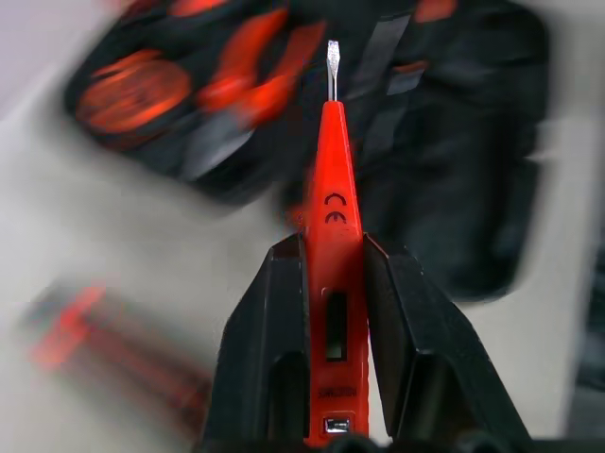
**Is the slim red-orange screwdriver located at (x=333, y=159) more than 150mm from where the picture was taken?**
No

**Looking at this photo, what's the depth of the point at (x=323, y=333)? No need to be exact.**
8cm

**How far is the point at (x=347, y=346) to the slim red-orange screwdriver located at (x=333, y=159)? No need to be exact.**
4cm

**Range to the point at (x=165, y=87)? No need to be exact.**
24cm

